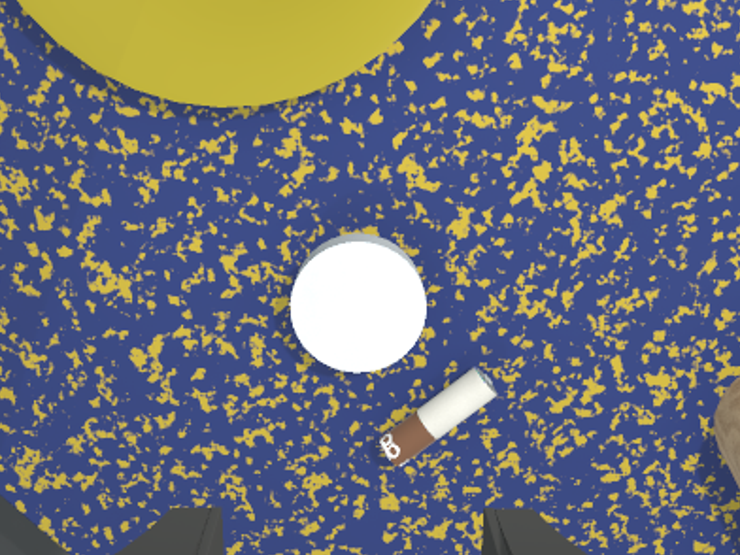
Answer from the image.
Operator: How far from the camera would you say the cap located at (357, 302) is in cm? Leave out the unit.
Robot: 30.2
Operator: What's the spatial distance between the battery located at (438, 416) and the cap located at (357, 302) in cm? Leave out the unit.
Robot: 5.7
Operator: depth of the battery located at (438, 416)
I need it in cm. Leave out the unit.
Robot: 31.6
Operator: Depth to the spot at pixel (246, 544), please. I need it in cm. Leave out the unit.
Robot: 34.5
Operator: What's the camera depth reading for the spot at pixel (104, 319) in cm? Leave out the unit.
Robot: 31.9
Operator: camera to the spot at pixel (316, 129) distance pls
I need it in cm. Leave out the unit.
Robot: 30.1
